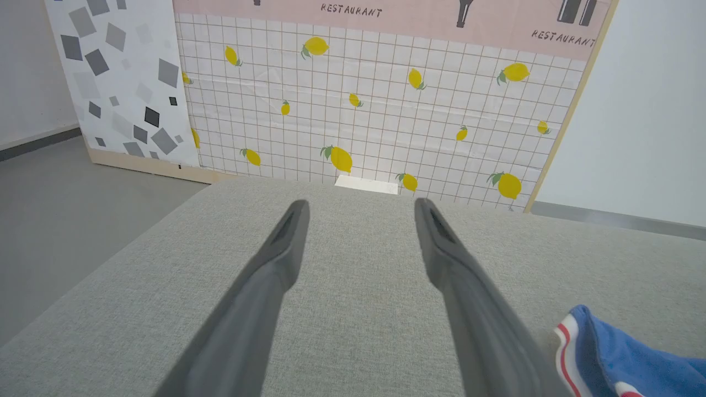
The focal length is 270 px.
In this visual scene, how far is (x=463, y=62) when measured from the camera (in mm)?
770

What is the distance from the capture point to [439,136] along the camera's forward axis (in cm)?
87.6

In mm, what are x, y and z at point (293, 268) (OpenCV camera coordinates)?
(-18, 26, 84)

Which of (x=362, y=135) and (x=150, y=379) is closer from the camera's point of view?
(x=150, y=379)

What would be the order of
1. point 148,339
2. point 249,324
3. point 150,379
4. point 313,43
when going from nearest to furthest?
point 249,324
point 150,379
point 148,339
point 313,43

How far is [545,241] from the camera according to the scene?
363 mm

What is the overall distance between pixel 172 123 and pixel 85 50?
0.396m

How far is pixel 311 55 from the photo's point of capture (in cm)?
82.1

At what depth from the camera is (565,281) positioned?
29.0 centimetres

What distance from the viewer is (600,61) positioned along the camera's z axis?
0.865 metres

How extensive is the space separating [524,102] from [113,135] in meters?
1.535

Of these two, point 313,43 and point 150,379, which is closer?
point 150,379

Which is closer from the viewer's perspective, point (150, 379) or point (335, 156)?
point (150, 379)

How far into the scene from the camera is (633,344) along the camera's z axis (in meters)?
0.196

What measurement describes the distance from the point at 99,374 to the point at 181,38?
986 mm

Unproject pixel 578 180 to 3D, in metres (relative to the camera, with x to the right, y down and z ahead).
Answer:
(0.916, -0.027, 1.055)

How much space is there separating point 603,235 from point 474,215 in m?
0.205

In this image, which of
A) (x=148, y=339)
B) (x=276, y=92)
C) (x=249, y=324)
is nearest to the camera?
(x=249, y=324)

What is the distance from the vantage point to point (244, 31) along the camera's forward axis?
81.6 cm

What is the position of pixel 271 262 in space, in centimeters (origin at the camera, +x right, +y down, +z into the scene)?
(-2.3, 2.2, 7.7)

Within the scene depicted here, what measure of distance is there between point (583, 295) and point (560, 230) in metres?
0.152

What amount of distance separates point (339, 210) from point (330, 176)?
0.623 metres

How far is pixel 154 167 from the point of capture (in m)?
1.120
